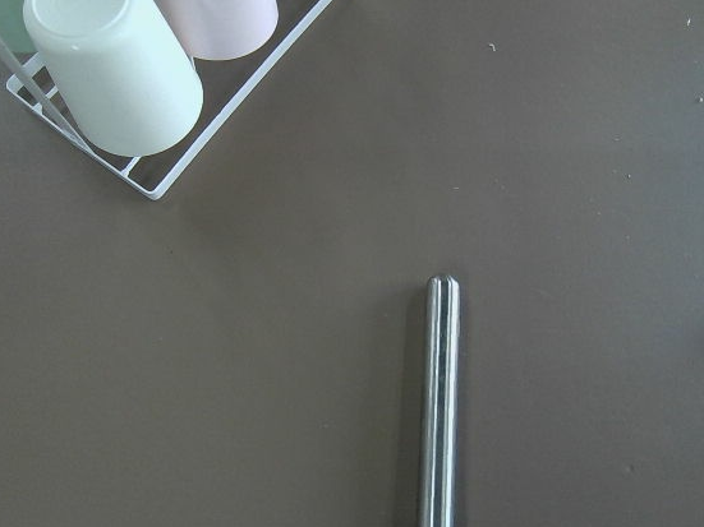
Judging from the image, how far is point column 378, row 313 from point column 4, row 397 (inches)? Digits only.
10.1

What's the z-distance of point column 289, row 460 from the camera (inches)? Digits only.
15.6

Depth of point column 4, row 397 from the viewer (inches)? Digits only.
15.3

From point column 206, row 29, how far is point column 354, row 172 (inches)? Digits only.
5.9

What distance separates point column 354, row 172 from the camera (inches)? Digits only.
17.6

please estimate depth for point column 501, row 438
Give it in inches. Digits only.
16.3

